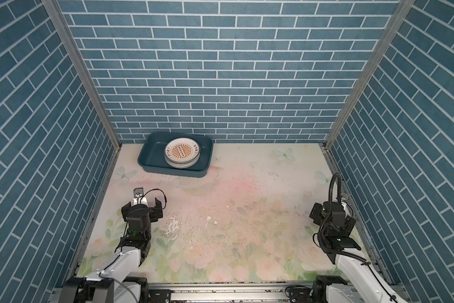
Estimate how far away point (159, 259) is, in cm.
84.9
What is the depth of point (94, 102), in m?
1.05
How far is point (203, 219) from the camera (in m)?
0.96
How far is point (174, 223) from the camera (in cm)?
94.5
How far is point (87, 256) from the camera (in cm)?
85.4
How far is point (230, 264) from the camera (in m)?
0.83
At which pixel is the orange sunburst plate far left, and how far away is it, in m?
(181, 152), 1.130 m
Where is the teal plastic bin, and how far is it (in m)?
(152, 161), 1.163 m
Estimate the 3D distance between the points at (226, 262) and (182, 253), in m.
0.17
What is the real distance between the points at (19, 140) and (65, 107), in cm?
26.0
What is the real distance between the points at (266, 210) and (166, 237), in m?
0.45
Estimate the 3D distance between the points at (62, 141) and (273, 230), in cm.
90.2
